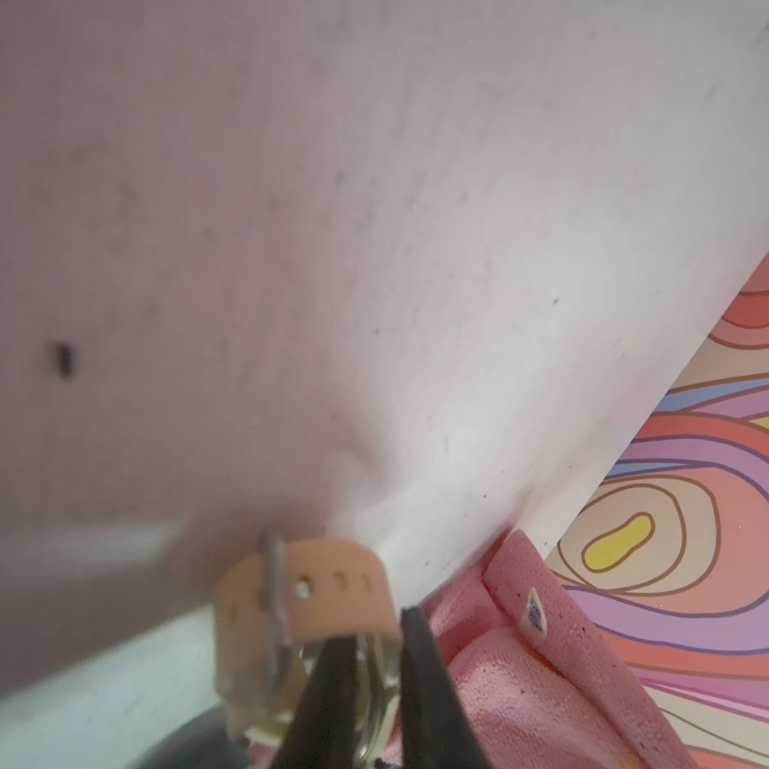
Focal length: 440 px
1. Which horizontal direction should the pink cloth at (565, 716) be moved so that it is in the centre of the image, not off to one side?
Left
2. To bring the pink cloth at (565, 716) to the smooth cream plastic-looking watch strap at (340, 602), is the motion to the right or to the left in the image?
Left
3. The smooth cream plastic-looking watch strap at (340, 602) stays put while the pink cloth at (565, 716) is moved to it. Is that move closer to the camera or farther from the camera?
Closer
